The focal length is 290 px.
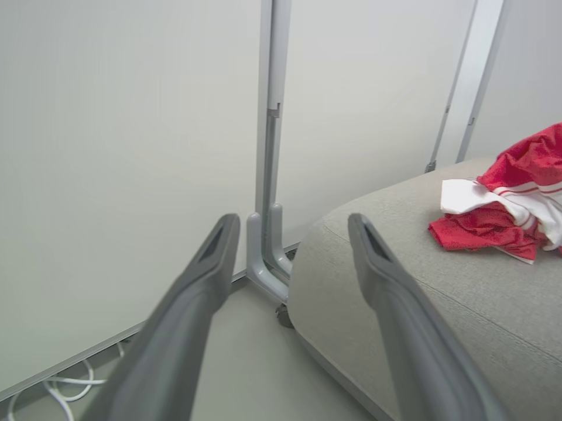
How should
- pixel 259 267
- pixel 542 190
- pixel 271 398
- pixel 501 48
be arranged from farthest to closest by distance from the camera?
1. pixel 501 48
2. pixel 259 267
3. pixel 271 398
4. pixel 542 190

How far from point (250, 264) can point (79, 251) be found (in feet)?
1.266

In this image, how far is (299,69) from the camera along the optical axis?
0.650m

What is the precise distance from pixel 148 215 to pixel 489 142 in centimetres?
148.4

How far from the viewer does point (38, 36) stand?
13.82 inches

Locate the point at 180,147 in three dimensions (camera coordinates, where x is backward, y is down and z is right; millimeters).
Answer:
(-527, -114, -181)

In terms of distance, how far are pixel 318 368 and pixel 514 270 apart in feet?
1.418

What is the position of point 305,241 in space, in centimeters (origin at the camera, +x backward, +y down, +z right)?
(-52.7, 5.7, 4.5)

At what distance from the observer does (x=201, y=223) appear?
62.0cm

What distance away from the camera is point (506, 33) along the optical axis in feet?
3.626

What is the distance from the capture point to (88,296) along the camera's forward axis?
514mm

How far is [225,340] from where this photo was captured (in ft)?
2.199

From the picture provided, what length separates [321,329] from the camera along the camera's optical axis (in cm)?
48.9

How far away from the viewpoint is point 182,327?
0.221 feet

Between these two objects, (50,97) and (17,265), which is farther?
(17,265)

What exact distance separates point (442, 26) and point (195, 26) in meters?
1.022
